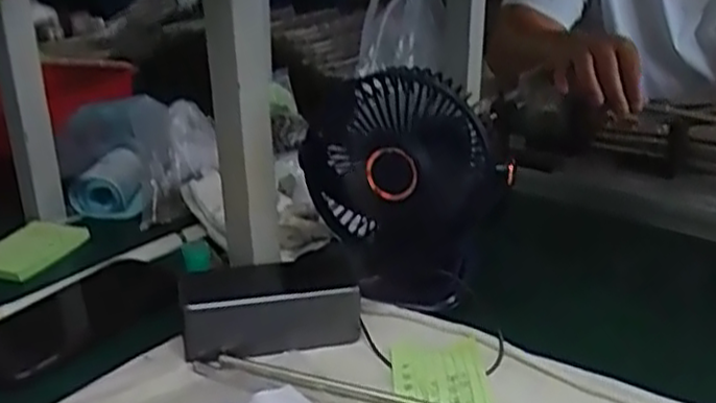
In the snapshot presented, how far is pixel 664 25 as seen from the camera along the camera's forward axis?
123.5cm

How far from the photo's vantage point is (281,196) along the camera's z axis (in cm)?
79.7

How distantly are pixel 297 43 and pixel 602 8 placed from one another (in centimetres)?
50.6

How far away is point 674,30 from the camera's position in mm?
1238

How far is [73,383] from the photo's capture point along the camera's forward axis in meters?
0.53

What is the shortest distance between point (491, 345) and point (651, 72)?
84.7cm

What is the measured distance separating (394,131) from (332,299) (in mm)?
139

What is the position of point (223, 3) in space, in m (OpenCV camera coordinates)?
(-0.089, -0.131, 0.504)

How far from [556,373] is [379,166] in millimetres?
197

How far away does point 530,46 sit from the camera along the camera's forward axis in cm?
116.1

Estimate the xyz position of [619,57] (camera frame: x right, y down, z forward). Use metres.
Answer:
(0.298, -0.163, 0.865)

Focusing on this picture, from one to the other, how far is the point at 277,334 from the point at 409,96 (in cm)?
20.9

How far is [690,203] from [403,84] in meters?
0.36

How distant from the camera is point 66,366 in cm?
54.0

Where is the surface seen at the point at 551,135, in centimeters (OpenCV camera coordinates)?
(24.2, -8.3, 94.8)

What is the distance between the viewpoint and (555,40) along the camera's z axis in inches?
45.66

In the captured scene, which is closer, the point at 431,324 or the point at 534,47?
the point at 431,324

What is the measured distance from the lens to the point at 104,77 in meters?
1.10

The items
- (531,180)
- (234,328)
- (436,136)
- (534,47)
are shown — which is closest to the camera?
(234,328)

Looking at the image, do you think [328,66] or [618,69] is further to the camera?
[328,66]

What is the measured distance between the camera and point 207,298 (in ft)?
1.82

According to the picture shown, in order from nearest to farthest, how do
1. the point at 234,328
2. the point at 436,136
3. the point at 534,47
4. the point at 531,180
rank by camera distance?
1. the point at 234,328
2. the point at 436,136
3. the point at 531,180
4. the point at 534,47

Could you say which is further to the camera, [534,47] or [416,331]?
[534,47]
